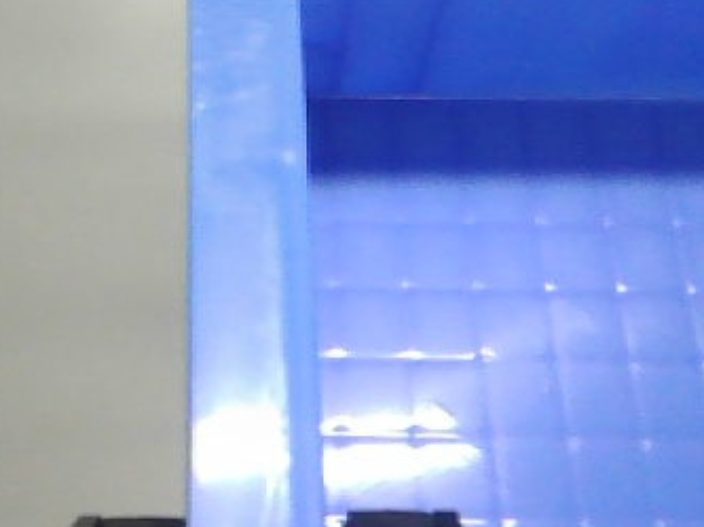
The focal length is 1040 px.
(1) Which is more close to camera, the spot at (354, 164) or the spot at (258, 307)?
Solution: The spot at (258, 307)
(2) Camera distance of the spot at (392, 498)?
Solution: Approx. 277 millimeters
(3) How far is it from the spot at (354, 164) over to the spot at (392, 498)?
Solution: Approx. 111 millimeters
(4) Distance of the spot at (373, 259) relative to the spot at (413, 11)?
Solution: Approx. 75 millimeters
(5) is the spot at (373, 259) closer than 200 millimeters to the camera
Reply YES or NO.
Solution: NO
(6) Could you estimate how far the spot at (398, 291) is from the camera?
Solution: Approx. 323 millimeters
